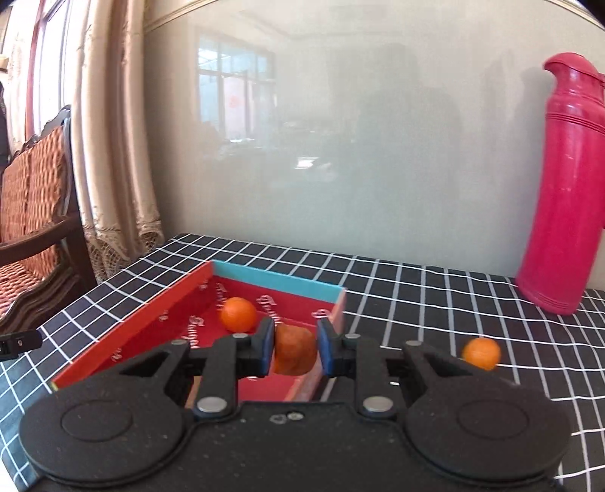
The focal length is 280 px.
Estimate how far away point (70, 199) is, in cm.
58.3
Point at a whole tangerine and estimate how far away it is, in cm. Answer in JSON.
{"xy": [238, 313], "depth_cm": 28.7}
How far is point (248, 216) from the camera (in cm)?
57.4
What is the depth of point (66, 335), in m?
0.272
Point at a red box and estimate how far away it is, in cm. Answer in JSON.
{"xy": [185, 310], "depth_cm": 30.1}
